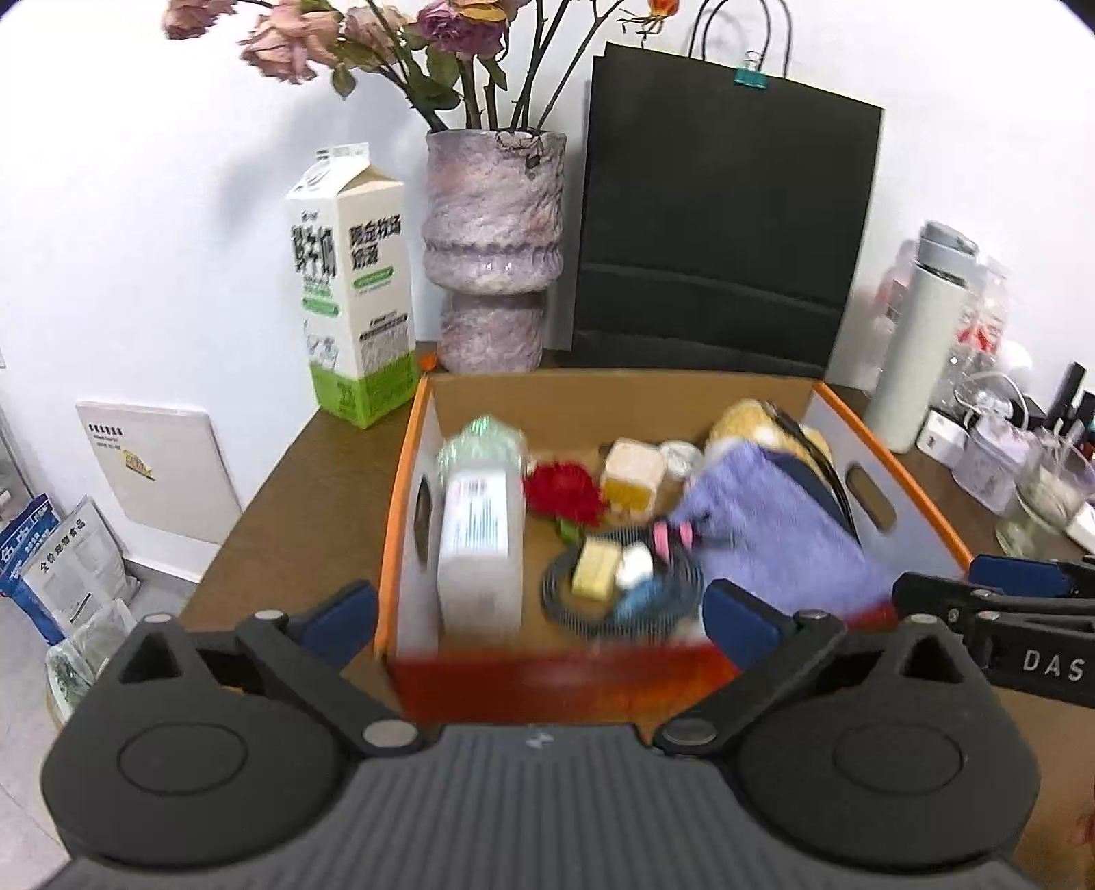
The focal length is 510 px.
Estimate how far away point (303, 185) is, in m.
0.324
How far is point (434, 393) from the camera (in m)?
0.361
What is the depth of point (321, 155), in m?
0.328
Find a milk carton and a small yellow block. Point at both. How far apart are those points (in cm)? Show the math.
Milk carton: at (343, 205), depth ≈ 31.0 cm
Small yellow block: at (595, 573), depth ≈ 28.6 cm
Offset across the image ≈ 29.7 cm
Depth offset = 31.0 − 28.6 = 2.4 cm
Straight-line distance = √(offset across the image² + depth offset²) = √(29.7² + 2.4²) = 29.8 cm
